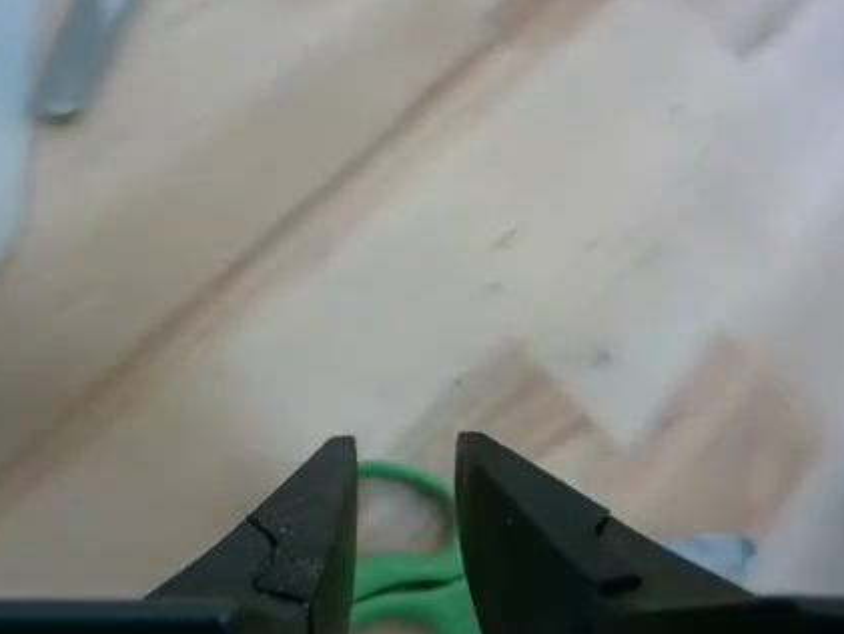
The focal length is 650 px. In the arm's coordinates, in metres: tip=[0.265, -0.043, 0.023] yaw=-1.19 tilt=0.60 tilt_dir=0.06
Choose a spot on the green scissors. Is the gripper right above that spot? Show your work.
Green scissors: pixel (409, 584)
Going straight down, the gripper lands at: (355, 468)
Error right in the image ~ 0.012 m
Error up in the image ~ -0.025 m
Image right, in the arm's axes = (cos(yaw), sin(yaw)) = (cos(-1.19), sin(-1.19)) = (0.372, -0.928)
Image up, in the arm's axes = (-sin(yaw), cos(yaw)) = (0.928, 0.372)
Move = error right * image right + error up * image up = 0.012 * (0.372, -0.928) + (-0.025) * (0.928, 0.372) = (-0.019, -0.020) m
Target = tip + move = (0.265, -0.043) + (-0.019, -0.020) = (0.246, -0.063) m
Length of the move = sqrt((-0.019)**2 + (-0.020)**2) = 0.028 m
Lined up (within 0.02 m)? 0.028 >= 0.02, so no
